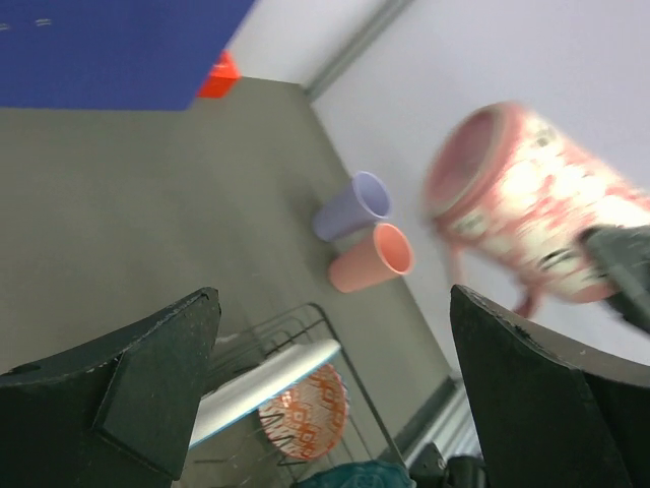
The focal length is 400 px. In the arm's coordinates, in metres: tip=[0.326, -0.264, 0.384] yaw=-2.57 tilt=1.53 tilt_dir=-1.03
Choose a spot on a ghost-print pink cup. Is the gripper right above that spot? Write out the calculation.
Ghost-print pink cup: pixel (513, 190)
Going straight down, the gripper lands at: (91, 440)
Offset right in the image ~ 0.085 m
Offset up in the image ~ 0.075 m
Image right, in the arm's axes = (cos(yaw), sin(yaw)) = (cos(-2.57), sin(-2.57)) = (-0.841, -0.541)
Image up, in the arm's axes = (-sin(yaw), cos(yaw)) = (0.541, -0.841)
Move = offset right * image right + offset up * image up = 0.085 * (-0.841, -0.541) + 0.075 * (0.541, -0.841) = (-0.031, -0.109) m
Target = tip + move = (0.326, -0.264) + (-0.031, -0.109) = (0.295, -0.373) m
Distance to move = sqrt((-0.031)**2 + (-0.109)**2) = 0.113 m
Lined up (within 0.02 m)? 0.113 >= 0.02, so no
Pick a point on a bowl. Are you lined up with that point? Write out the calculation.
Bowl: pixel (303, 421)
Going straight down, the gripper lands at: (91, 440)
Offset right in the image ~ 0.217 m
Offset up in the image ~ 0.046 m
Image right, in the arm's axes = (cos(yaw), sin(yaw)) = (cos(-2.57), sin(-2.57)) = (-0.841, -0.541)
Image up, in the arm's axes = (-sin(yaw), cos(yaw)) = (0.541, -0.841)
Move = offset right * image right + offset up * image up = 0.217 * (-0.841, -0.541) + 0.046 * (0.541, -0.841) = (-0.158, -0.156) m
Target = tip + move = (0.326, -0.264) + (-0.158, -0.156) = (0.168, -0.420) m
Distance to move = sqrt((-0.158)**2 + (-0.156)**2) = 0.222 m
Lined up (within 0.02 m)? 0.222 >= 0.02, so no
